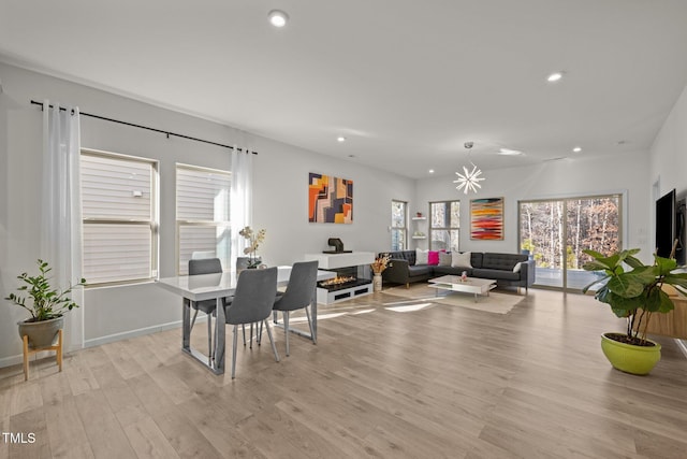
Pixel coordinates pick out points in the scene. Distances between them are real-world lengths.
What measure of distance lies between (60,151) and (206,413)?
9.82 ft

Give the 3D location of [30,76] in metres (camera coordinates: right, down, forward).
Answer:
(-3.06, -1.49, 3.02)

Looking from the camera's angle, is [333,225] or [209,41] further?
[333,225]

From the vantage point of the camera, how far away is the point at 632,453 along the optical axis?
1.74m

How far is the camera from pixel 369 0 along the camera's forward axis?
6.72 ft

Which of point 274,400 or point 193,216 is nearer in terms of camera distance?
point 274,400

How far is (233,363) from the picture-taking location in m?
2.64

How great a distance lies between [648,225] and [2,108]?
913cm

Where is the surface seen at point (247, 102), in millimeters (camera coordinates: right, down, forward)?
(-1151, -1518, 3705)

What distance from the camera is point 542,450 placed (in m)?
1.75

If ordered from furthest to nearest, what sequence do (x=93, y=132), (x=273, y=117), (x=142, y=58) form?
(x=273, y=117)
(x=93, y=132)
(x=142, y=58)

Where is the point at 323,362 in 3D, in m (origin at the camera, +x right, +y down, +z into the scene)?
(-0.19, 1.26, 2.92)

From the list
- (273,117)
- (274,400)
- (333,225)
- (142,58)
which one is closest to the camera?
(274,400)

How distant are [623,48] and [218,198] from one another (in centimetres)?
470

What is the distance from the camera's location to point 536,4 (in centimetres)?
207

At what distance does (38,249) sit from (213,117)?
2435 millimetres

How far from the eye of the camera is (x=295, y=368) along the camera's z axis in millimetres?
2805

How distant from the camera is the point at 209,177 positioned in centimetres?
442

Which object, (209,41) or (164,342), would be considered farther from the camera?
(164,342)

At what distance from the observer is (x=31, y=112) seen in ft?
9.96

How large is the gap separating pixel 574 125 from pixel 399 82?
2.94 metres

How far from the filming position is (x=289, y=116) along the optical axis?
4125mm

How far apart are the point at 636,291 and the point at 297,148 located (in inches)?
191
